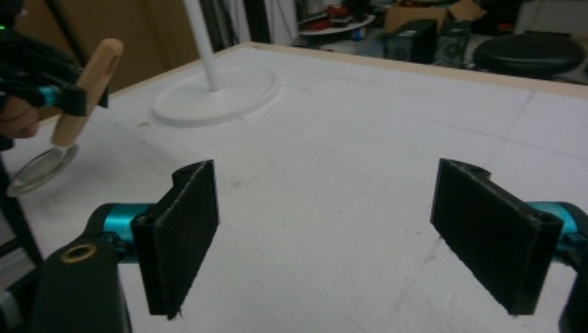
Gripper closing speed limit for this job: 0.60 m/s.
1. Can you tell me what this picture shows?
A gripper's two black jaws are open over a white tabletop with a white round-based pole on it, while another gripper at the left holds a wooden-handled tool and a cluttered room lies behind.
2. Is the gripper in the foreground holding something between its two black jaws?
No, there is nothing between the two black jaws.
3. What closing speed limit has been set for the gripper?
The gripper's closing speed limit is 0.60 m/s.
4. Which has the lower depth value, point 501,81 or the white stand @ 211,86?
point 501,81
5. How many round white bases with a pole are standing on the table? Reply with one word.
One
